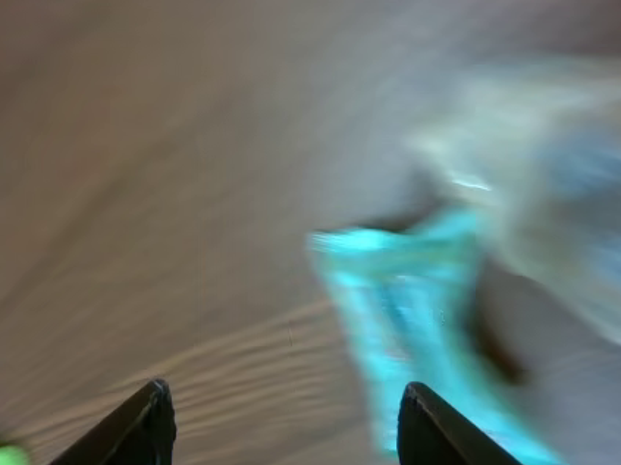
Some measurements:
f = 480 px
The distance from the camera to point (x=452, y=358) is 0.25 m.
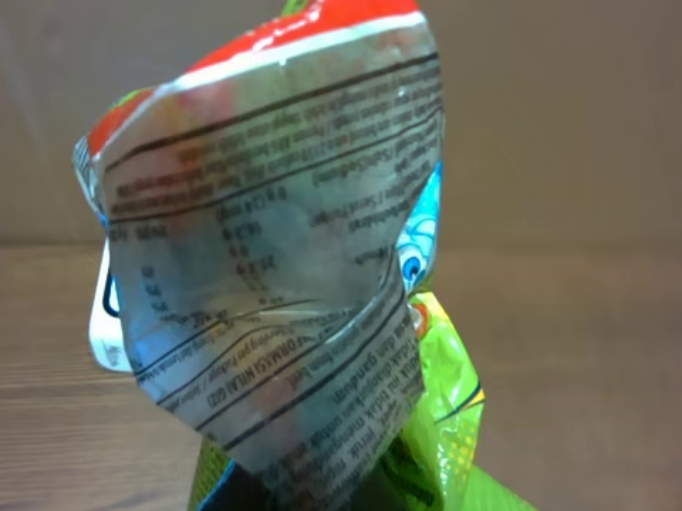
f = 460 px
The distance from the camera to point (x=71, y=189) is 0.44 m.
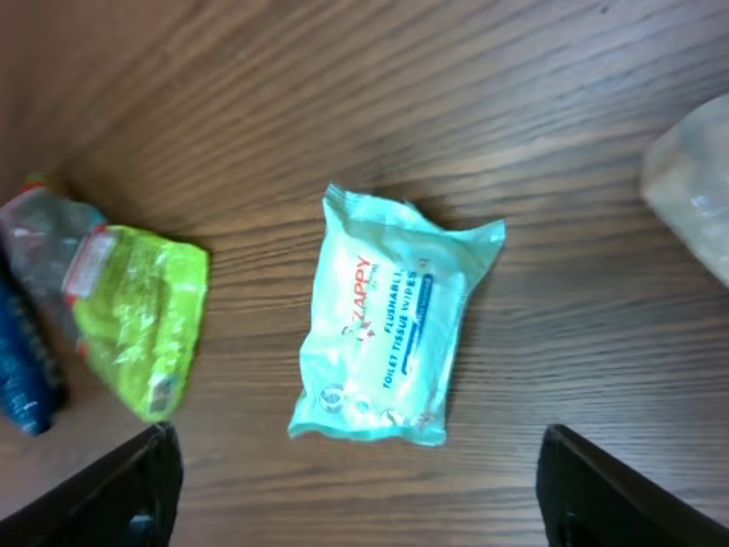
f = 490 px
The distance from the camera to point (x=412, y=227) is 0.22 m.
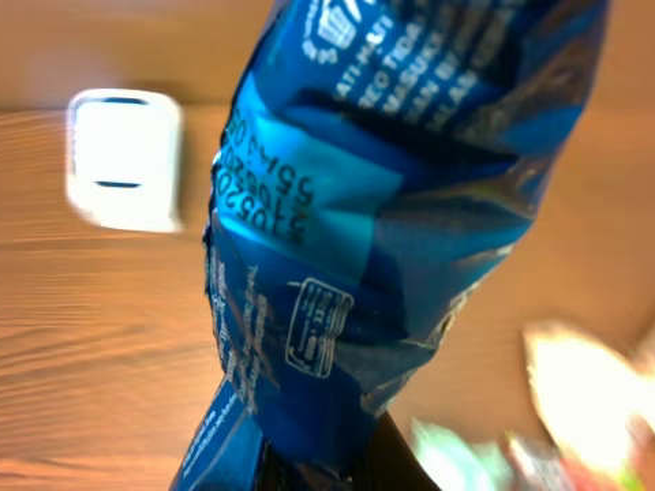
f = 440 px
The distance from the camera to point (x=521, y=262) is 0.46 m.
